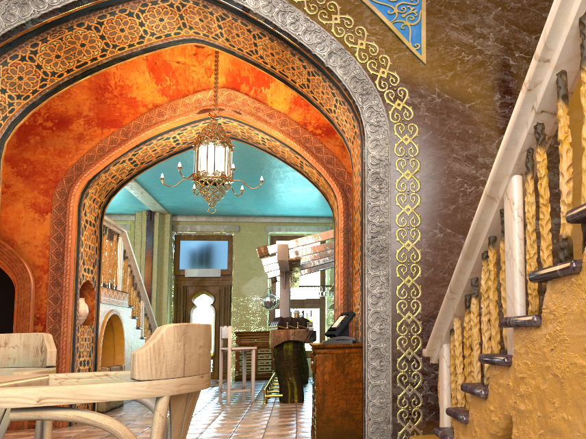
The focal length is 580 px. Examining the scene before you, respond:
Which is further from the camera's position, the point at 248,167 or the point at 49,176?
the point at 248,167

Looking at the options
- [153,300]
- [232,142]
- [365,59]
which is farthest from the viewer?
[153,300]

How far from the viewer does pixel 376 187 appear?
547cm

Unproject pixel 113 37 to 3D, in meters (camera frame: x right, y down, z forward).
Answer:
(-1.76, -1.78, 6.52)

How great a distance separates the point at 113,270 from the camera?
10.8 metres

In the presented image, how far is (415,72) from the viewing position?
580 centimetres

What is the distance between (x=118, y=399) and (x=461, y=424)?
2442mm

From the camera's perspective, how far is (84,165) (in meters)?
8.91

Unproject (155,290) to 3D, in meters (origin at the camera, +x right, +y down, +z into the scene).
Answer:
(-3.41, 1.86, 15.79)

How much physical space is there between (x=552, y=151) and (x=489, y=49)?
4.02 feet

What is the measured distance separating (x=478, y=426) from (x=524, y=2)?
4.65m

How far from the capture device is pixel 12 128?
22.3 ft

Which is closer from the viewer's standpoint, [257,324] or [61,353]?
[61,353]

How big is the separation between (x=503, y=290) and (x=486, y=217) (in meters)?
0.46

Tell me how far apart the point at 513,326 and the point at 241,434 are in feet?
16.2

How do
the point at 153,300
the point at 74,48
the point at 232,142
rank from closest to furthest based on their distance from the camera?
1. the point at 74,48
2. the point at 232,142
3. the point at 153,300

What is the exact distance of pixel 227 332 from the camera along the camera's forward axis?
34.0 ft

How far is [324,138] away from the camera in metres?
9.02

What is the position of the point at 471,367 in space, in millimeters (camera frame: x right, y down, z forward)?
(1107, 921, 3449)

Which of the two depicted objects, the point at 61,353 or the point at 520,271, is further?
the point at 61,353

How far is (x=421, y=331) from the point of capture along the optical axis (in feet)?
17.4

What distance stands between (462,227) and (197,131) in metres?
5.27

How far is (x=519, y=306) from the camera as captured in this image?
108 inches
